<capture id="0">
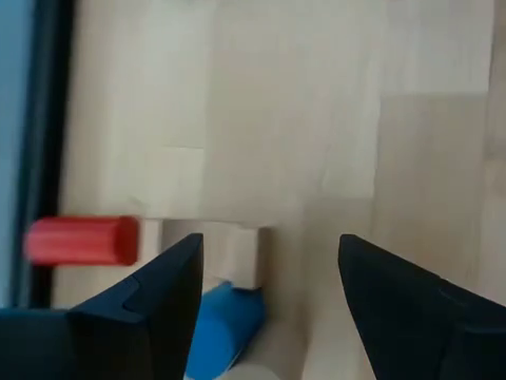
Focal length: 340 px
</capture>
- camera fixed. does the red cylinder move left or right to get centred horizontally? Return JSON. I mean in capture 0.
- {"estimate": "right"}
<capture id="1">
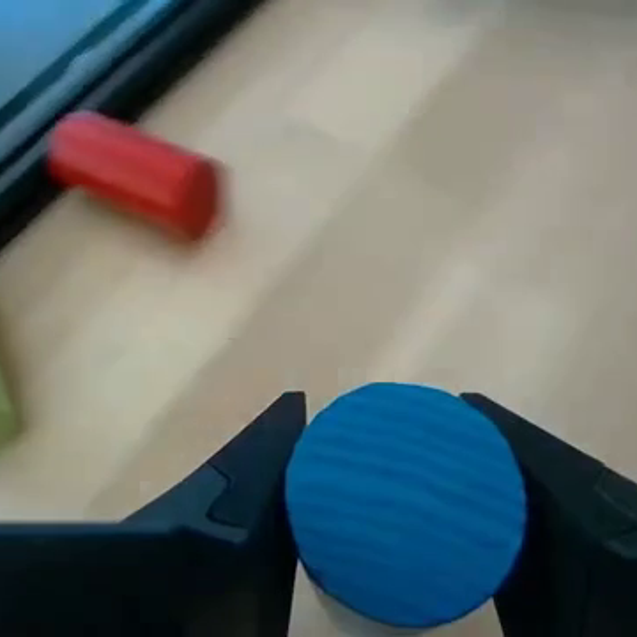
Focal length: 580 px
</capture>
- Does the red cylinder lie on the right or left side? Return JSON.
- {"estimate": "left"}
